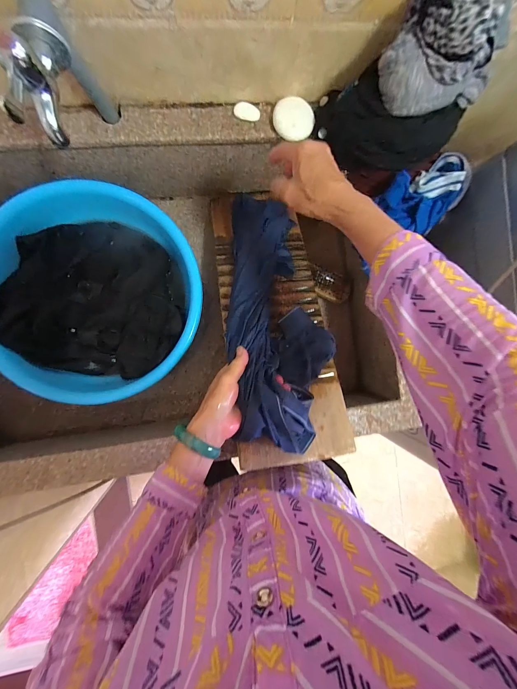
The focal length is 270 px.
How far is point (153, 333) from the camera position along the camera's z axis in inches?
18.73

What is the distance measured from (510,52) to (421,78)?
197 millimetres

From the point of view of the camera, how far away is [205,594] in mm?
215

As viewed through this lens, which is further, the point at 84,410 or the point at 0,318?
the point at 84,410

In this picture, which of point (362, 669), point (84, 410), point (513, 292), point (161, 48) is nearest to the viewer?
point (362, 669)

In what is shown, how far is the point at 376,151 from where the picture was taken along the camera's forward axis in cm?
38.4

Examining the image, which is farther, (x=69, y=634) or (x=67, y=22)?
(x=67, y=22)

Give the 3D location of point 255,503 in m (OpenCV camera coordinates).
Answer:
(-0.003, 0.178, 0.304)

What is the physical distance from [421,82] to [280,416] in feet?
1.39

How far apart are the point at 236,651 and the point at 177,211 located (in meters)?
0.63

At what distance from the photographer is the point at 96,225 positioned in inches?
19.24

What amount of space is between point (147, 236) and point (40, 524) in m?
0.65

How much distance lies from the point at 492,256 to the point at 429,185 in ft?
0.45

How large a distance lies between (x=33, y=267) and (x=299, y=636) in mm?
576

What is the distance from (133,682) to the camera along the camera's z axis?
170 mm

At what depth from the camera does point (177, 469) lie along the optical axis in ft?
1.00

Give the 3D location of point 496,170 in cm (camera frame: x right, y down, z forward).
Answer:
(33.3, -24.3, 38.0)

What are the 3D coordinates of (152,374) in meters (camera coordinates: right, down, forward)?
(-0.180, 0.050, 0.460)

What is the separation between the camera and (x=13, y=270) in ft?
1.48

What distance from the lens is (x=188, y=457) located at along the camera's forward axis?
312 mm

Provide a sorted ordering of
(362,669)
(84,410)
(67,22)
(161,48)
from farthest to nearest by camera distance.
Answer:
(84,410), (161,48), (67,22), (362,669)

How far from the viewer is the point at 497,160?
1.243 feet

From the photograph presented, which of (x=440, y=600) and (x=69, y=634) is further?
(x=69, y=634)
